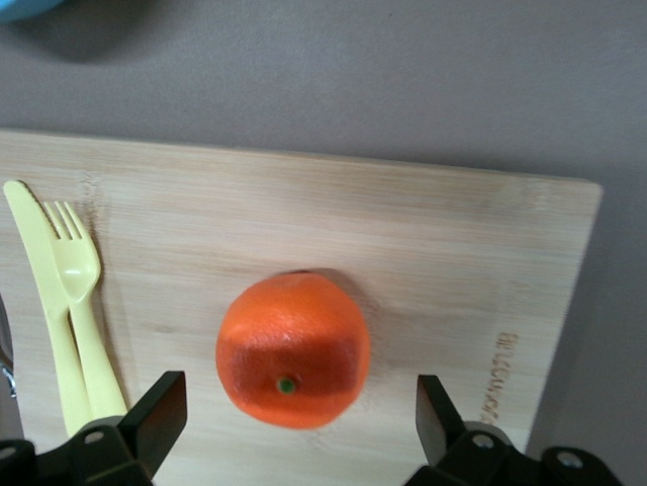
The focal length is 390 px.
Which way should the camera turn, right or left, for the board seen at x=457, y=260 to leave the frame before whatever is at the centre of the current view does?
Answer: Left.
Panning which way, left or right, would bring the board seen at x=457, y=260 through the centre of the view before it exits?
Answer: Right.
